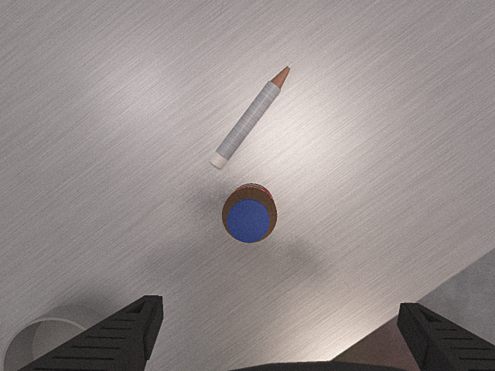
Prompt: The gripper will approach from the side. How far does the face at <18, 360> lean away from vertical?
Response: 6 deg

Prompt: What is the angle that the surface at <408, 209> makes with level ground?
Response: 0 deg

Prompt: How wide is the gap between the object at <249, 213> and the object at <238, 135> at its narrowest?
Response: 2.3 centimetres

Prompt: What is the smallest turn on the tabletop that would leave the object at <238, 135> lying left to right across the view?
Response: 53 deg

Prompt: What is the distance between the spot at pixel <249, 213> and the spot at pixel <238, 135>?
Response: 10.1 centimetres

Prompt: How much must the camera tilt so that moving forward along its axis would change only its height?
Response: 4 deg

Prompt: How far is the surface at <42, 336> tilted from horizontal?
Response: 0 deg

